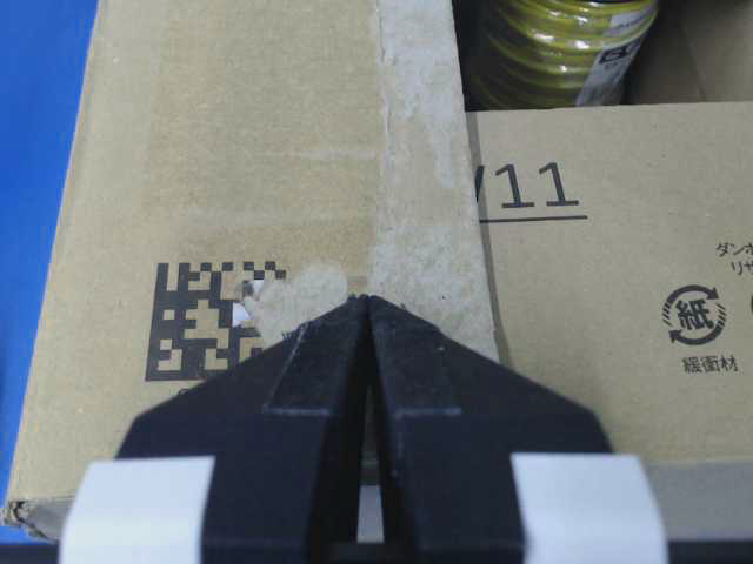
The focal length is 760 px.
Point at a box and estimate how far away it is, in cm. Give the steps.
Pixel: (271, 169)
Edges: (51, 269), (484, 269)
Size in the image = 484 - 51 = 433 px
Actual size ≈ 8.7 cm
Depth = focal length · actual size / size in the image = 760 · 8.7 / 433 = 15.3 cm
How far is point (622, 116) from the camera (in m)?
0.180
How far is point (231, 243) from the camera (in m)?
0.155
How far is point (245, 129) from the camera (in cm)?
16.8
